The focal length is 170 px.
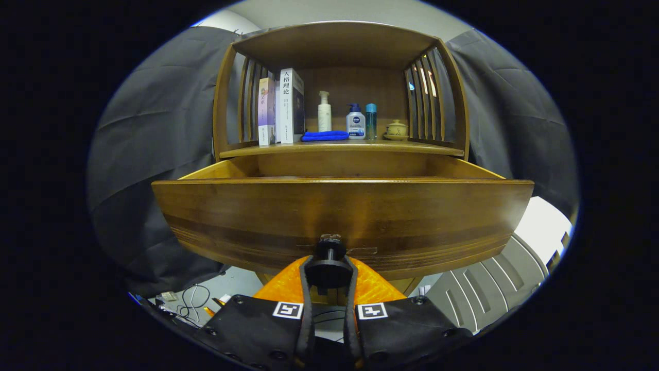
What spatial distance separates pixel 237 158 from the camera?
0.334 meters

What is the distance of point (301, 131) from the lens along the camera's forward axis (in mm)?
516

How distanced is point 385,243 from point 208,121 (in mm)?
1015

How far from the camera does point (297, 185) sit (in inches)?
5.07

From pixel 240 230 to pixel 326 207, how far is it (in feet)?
0.317

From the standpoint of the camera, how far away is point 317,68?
0.511m

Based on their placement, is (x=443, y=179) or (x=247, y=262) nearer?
(x=443, y=179)

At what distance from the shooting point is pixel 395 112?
564 mm

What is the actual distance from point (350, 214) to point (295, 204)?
46mm

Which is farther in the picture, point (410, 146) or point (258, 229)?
point (410, 146)

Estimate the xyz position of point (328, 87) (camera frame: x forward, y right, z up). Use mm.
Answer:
(546, -18, 473)

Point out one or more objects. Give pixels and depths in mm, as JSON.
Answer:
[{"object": "black knob", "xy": [330, 268], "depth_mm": 113}]

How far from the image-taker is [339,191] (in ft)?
0.423

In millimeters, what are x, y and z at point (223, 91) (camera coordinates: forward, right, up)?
(265, -265, 278)

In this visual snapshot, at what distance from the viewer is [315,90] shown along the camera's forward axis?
0.551 m

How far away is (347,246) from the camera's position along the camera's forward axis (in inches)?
5.92

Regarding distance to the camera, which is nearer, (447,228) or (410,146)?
(447,228)

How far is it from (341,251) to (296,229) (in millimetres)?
45
